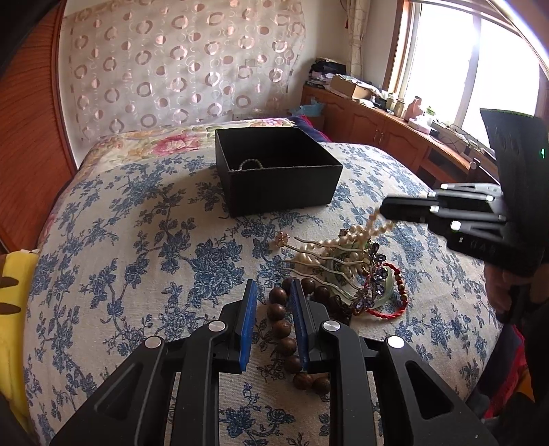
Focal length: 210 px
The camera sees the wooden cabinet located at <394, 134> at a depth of 117.4 centimeters.
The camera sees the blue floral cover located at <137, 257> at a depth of 17.3 centimeters.
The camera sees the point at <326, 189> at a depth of 23.9 centimeters.
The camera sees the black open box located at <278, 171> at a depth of 19.8 centimeters.
